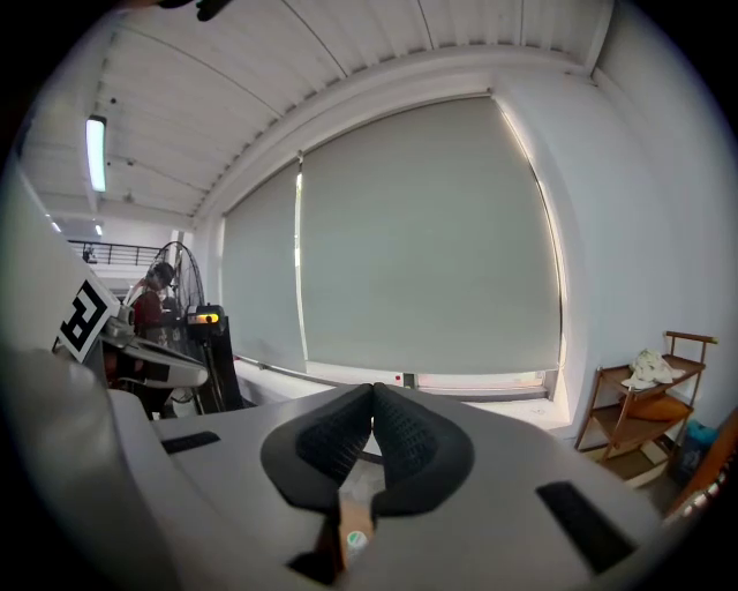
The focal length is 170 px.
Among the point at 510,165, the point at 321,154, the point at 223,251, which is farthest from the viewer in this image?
the point at 223,251

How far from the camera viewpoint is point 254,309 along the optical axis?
6.365 ft

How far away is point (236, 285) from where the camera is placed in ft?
7.061

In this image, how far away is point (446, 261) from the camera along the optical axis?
1.051m

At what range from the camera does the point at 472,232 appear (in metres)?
0.985

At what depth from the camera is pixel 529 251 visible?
32.99 inches

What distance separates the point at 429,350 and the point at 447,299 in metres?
0.350

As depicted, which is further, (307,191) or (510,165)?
(307,191)

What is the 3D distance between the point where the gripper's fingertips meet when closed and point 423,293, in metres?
1.061

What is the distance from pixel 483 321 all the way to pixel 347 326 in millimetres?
958

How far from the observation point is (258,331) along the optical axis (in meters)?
1.903

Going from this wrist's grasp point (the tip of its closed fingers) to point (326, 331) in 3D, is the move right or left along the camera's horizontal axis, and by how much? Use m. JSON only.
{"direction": "left", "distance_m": 0.373}

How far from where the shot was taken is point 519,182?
838mm

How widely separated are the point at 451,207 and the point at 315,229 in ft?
3.751

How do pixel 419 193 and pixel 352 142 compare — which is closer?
pixel 419 193

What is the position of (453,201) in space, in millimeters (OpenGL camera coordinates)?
(547, 623, -1028)

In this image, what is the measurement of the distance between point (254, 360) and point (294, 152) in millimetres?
2648

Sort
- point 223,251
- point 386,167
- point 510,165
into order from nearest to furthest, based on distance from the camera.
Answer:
point 510,165, point 386,167, point 223,251

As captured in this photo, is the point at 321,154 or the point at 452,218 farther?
the point at 321,154

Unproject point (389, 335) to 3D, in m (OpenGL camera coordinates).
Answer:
(0.121, -0.286, -1.200)

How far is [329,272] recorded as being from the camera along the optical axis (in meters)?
1.424

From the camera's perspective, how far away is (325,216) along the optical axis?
145.4 cm

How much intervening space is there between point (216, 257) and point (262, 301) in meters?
1.663

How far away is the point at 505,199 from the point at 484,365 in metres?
1.074

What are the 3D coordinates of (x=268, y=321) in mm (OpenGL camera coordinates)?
(-1182, -308, -1808)

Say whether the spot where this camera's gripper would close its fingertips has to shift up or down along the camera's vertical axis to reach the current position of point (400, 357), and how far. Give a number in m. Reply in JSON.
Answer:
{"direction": "down", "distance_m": 0.380}

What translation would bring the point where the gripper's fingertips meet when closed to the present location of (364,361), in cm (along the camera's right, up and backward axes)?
(-4.6, -45.5, -116.0)
